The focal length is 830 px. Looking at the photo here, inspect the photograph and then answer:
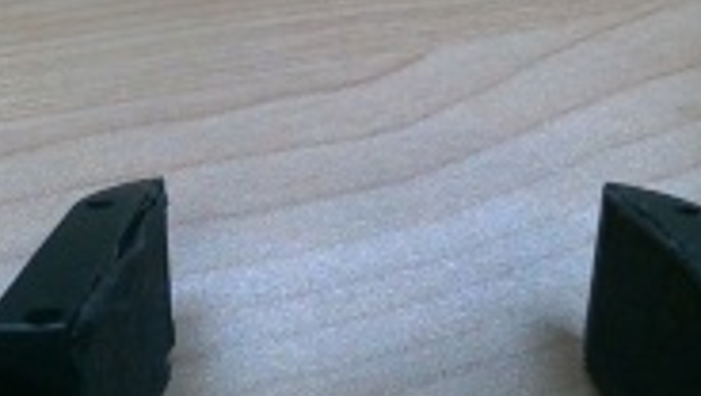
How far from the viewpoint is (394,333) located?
11.0 centimetres

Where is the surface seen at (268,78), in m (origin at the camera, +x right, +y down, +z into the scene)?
(-0.013, -0.019, 0.130)

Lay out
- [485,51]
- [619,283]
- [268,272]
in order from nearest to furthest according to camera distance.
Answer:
1. [619,283]
2. [268,272]
3. [485,51]

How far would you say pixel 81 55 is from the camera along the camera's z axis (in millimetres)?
130

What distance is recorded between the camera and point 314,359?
0.108 meters

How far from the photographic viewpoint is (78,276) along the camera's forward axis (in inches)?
2.84

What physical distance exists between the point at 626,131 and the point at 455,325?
1.69 inches

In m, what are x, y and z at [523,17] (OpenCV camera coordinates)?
(0.029, -0.030, 0.139)

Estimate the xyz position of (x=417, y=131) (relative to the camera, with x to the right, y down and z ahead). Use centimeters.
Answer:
(1.0, -1.0, 12.7)

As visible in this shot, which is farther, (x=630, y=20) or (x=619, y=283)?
(x=630, y=20)

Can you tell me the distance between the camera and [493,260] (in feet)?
0.382

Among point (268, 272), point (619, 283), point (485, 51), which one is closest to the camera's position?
point (619, 283)

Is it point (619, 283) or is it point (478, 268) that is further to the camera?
point (478, 268)

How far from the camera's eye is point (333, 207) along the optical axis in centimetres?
11.9

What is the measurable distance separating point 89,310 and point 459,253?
0.061 metres

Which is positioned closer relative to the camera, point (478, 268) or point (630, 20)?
point (478, 268)

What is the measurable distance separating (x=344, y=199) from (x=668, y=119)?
0.172 feet

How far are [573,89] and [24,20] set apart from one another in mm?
89

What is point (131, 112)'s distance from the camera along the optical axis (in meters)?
0.125

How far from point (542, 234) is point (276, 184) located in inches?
1.52

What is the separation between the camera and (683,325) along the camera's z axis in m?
0.076

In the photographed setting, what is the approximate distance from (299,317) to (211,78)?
42 millimetres

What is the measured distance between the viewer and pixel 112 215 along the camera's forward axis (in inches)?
3.29
